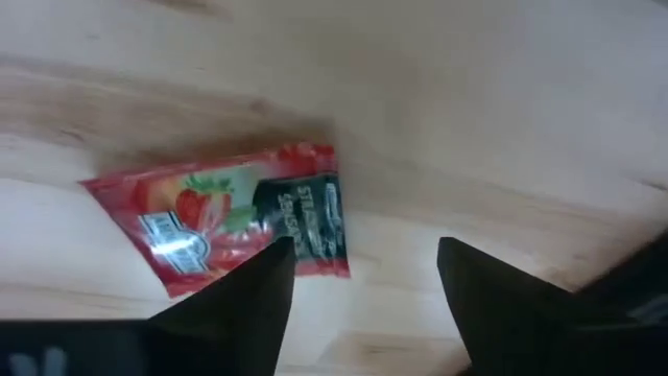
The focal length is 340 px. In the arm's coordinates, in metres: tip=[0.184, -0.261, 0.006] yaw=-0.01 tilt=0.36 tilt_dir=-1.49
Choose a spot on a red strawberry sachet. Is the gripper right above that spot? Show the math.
Red strawberry sachet: at (200, 213)
Where the gripper would land: (362, 209)
Offset right in the picture ≈ -0.053 m
Offset up in the picture ≈ 0.007 m
Picture right, in the arm's axes = (cos(yaw), sin(yaw)) = (cos(-0.01), sin(-0.01)) = (1.000, -0.010)
Picture up, in the arm's axes = (-sin(yaw), cos(yaw)) = (0.010, 1.000)
Move = offset right × picture right + offset up × picture up = -0.053 × (1.000, -0.010) + 0.007 × (0.010, 1.000) = (-0.053, 0.008) m
New position = tip + move = (0.184, -0.261) + (-0.053, 0.008) = (0.131, -0.253) m
Distance to move = √((-0.053)² + 0.008²) = 0.054 m
Lined up (within 0.02 m)? 0.054 ≥ 0.02, so no
